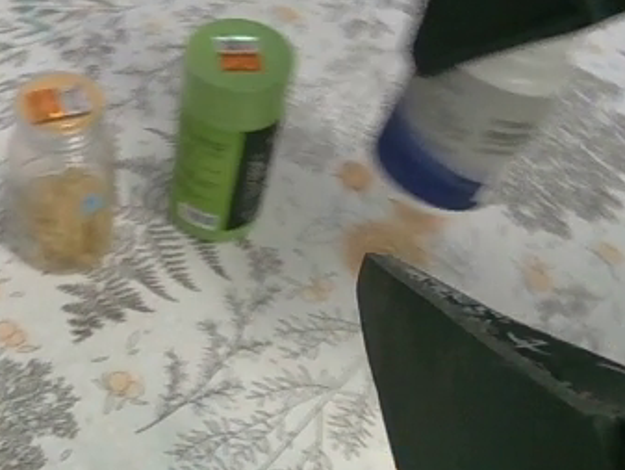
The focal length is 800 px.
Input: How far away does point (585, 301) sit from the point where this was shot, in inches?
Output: around 17.4 inches
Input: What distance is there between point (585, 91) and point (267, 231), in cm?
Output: around 24.6 centimeters
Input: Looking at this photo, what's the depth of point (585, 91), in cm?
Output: around 55.0 centimeters
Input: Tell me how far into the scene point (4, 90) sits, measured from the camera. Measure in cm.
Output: around 45.0 centimeters
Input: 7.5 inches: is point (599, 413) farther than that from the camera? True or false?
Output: false
